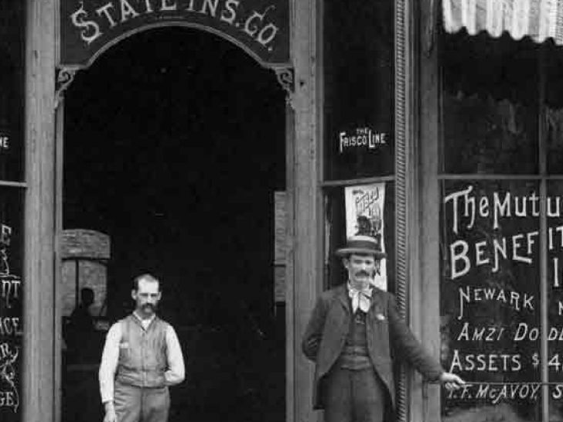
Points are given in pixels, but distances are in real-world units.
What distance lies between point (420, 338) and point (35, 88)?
3124 mm

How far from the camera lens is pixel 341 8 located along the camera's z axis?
12.9 m

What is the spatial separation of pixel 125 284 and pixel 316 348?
22.6ft

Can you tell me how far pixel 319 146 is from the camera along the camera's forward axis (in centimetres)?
1291

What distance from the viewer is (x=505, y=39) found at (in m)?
12.7

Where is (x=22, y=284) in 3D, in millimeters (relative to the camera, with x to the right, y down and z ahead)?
(-1750, 495, 12395)

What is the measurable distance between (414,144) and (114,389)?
2.58 metres

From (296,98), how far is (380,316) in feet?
6.59

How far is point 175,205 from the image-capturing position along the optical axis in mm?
18299

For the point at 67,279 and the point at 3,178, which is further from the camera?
the point at 67,279

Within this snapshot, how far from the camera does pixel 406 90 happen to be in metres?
12.4

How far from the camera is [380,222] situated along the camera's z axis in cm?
1254

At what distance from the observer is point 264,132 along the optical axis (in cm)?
1748

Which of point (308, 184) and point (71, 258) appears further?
point (71, 258)

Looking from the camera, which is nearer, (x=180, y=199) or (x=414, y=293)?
(x=414, y=293)

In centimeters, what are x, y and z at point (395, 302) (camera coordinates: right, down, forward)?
(74, 59, 1203)

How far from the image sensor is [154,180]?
1830 centimetres

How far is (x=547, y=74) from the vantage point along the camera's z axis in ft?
41.7

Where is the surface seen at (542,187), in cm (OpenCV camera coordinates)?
(176, -16, 1262)

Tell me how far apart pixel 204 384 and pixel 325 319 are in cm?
639

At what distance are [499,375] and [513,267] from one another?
2.39 ft
